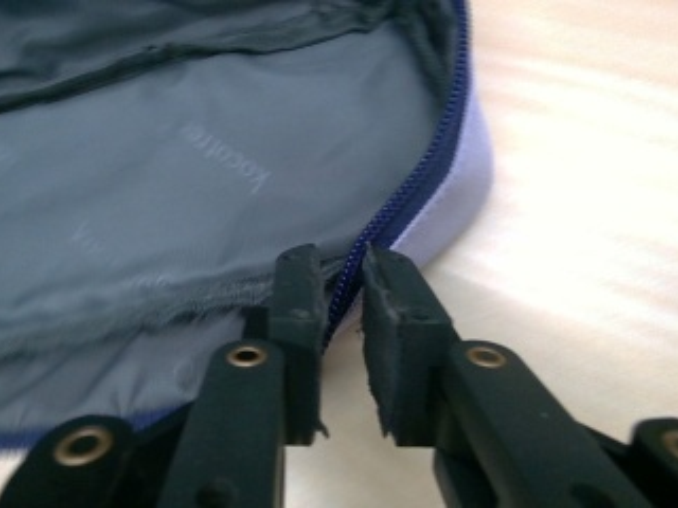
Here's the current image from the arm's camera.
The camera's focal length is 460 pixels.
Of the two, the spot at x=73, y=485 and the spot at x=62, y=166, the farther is the spot at x=62, y=166.
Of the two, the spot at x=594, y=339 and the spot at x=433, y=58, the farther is the spot at x=433, y=58.
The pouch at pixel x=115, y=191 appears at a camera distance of 6.2 inches.
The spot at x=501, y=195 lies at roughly 5.7 inches from the camera.
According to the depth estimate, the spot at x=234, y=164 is 6.1 inches from the camera.
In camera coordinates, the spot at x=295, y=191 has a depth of 5.7 inches.
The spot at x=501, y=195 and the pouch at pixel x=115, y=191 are 5.1 inches apart.
